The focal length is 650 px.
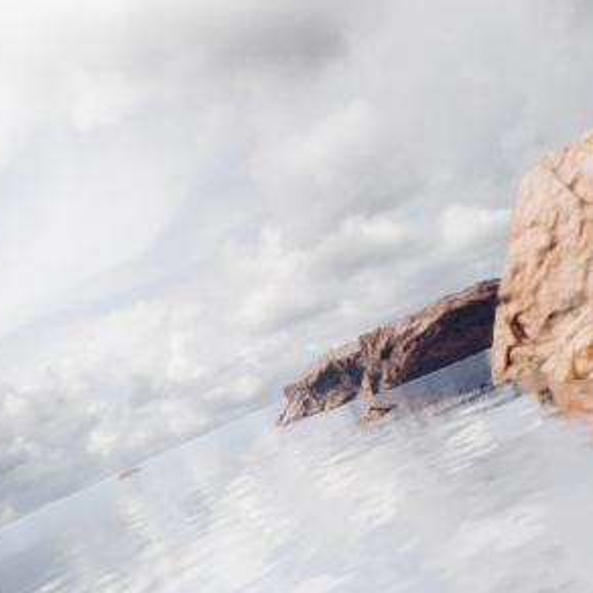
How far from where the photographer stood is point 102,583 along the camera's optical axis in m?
71.4

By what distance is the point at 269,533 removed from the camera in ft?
198

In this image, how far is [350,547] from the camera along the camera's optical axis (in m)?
44.7

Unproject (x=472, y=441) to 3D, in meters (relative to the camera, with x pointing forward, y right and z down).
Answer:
(62.43, 17.34, 14.60)

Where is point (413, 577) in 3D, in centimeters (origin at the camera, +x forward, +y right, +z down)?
(3408, 661, 1586)

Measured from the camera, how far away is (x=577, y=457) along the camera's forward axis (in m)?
43.2

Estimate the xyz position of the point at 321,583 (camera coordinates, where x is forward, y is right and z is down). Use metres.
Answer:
(39.43, 1.68, 18.79)

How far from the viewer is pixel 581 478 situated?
127ft

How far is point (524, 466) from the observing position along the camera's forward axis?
153ft

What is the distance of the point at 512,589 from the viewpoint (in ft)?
91.2

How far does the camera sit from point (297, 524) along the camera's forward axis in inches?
2317

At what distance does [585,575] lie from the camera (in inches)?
1037
